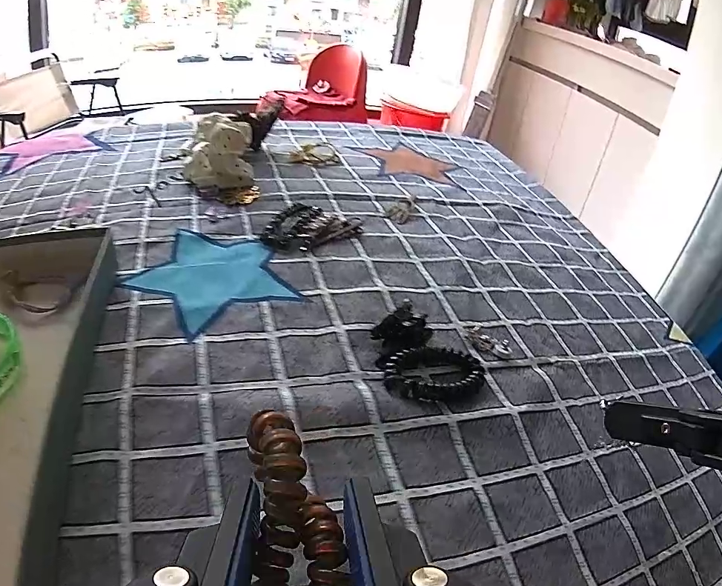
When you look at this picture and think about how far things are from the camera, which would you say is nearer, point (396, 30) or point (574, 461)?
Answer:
Point (574, 461).
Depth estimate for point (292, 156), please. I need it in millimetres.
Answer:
Approx. 509 mm.
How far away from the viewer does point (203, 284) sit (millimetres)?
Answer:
Approx. 302 mm.
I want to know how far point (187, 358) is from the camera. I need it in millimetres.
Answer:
Approx. 246 mm.
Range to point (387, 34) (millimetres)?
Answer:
Approx. 2087 mm.
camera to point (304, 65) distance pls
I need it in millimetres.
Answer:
Approx. 2064 mm.
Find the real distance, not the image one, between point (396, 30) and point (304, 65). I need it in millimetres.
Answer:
Approx. 506 mm.
